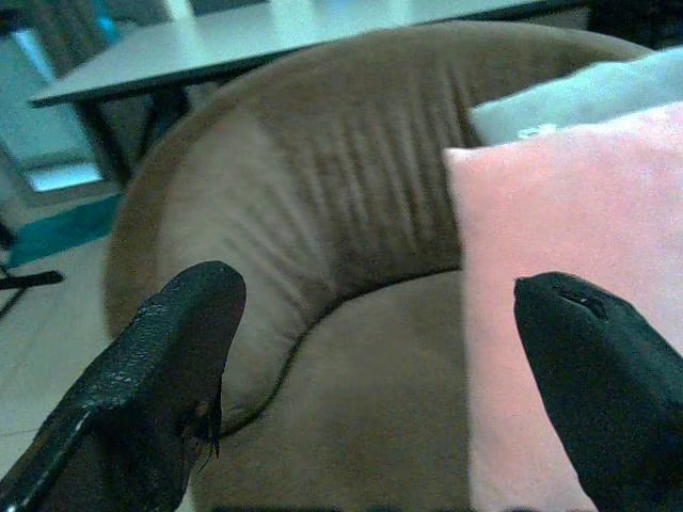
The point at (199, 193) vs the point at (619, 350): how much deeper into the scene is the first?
Along the optical axis, the point at (199, 193) is offset behind the point at (619, 350) by 478 mm.
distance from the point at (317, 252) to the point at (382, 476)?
The 3D distance between the point at (317, 252) and the point at (382, 476) comes to 325 mm.
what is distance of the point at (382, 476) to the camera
From the lens, the point at (382, 476) is about 487 mm away.
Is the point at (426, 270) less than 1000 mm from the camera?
Yes.
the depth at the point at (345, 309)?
The distance from the camera to the point at (345, 309) is 732 mm.
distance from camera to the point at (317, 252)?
The point at (317, 252) has a depth from the camera of 673 mm.
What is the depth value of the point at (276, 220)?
The point at (276, 220) has a depth from the camera of 622 mm.
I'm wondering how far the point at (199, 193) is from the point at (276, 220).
The direct distance between the point at (276, 220) and the point at (199, 193) works out to 118 mm.
